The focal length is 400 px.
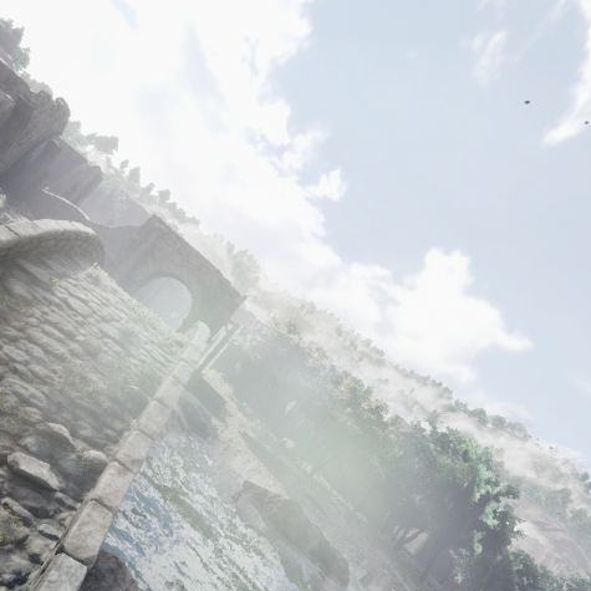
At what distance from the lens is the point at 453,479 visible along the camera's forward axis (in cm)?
3304

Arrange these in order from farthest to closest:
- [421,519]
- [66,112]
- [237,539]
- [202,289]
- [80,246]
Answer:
1. [421,519]
2. [66,112]
3. [202,289]
4. [237,539]
5. [80,246]

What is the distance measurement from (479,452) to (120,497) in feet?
121

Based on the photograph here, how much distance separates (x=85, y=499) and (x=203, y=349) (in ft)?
13.7

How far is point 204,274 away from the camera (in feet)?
81.7

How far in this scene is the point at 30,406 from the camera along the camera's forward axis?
5.33 m

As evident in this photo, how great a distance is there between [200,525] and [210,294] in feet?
47.0

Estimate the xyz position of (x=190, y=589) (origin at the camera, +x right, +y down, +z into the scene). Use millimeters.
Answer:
(-2620, 7340, 9276)

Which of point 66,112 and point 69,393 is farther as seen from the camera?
point 66,112

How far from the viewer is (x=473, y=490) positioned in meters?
31.6

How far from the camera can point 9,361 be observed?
5.61 metres

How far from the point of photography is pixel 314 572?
50.9 feet

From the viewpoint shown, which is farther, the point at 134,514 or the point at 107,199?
the point at 107,199

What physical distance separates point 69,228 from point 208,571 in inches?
394

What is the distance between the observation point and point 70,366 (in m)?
6.12

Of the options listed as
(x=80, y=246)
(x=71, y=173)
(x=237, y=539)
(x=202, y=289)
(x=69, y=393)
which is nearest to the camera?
(x=69, y=393)

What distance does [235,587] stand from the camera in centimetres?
1131

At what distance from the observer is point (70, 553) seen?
11.7ft

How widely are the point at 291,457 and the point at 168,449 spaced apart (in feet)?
59.2

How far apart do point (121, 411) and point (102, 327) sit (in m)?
2.04

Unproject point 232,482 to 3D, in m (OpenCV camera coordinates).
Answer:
(-3.13, 9.17, 18.65)

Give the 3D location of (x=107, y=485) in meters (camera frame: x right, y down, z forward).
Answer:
(-2.24, 2.27, 4.51)

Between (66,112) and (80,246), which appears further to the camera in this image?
(66,112)
